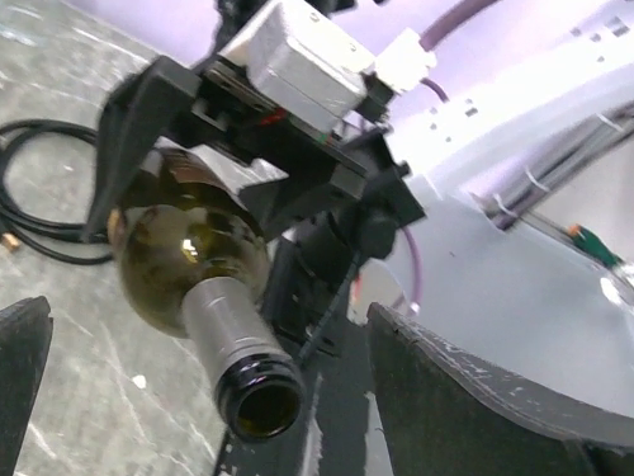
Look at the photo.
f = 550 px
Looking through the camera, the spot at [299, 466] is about 41.2 cm away.
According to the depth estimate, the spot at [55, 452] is 32.8 cm from the camera.
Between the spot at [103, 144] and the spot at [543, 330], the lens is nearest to the spot at [103, 144].
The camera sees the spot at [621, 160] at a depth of 86.3 cm.
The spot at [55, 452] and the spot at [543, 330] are 57.3 cm apart.
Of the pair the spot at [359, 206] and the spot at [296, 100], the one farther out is the spot at [359, 206].
